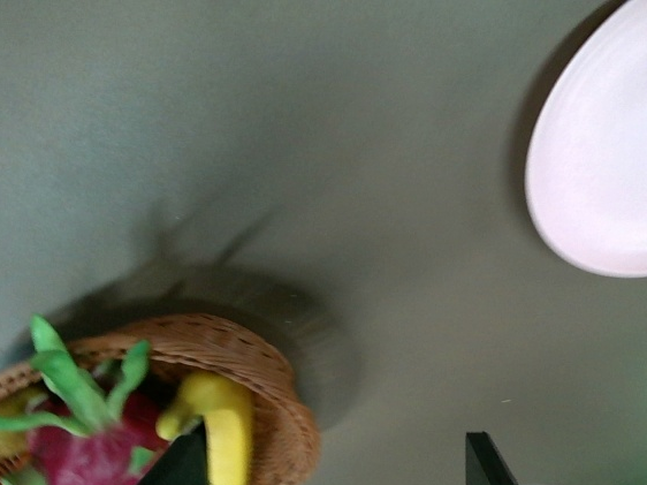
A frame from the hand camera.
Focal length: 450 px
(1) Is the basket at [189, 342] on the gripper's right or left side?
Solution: The basket at [189, 342]? left.
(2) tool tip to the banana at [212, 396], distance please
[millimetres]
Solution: About 189 mm straight-line.
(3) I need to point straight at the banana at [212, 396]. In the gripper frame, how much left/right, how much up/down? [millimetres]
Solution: It's 98 mm left and 44 mm down.
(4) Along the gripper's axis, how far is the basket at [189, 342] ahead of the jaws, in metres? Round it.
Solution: The basket at [189, 342] is 0.14 m ahead.
